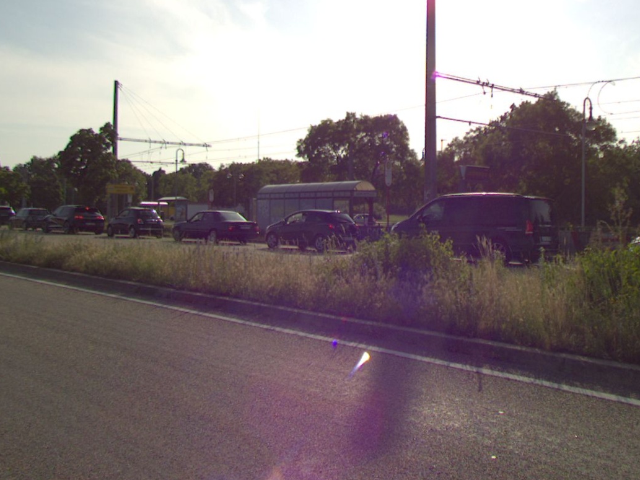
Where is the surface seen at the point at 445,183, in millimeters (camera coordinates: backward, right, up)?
(-47415, 9827, 4265)

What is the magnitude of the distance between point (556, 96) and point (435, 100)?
49.6 feet

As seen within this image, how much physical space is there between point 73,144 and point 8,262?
32517 millimetres

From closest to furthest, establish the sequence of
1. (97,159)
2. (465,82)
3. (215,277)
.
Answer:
1. (215,277)
2. (465,82)
3. (97,159)

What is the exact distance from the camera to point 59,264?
12.7 meters

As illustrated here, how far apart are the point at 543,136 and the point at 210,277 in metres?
31.0

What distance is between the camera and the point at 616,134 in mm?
34882

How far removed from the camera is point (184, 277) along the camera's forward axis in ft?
32.0

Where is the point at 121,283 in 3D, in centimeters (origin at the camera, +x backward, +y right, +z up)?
(-1055, -325, -68)

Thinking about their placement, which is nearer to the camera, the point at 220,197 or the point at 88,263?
the point at 88,263

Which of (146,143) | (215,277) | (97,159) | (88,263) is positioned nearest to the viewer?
(215,277)

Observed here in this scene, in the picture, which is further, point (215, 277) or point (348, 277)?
point (215, 277)

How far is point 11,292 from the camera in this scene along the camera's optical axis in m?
10.8

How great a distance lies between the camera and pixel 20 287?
11493mm

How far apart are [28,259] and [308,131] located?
3949cm

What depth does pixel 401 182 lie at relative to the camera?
4982 cm

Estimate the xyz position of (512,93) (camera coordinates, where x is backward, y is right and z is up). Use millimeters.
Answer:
(-28118, 9068, 6672)

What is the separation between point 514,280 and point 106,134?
137ft

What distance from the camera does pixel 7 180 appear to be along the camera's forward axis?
7266 cm

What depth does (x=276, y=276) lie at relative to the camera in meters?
8.77

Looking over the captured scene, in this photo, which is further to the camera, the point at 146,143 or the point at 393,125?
the point at 146,143

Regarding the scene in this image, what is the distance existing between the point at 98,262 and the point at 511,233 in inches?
392

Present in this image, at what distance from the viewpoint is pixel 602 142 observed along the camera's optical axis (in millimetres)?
34433
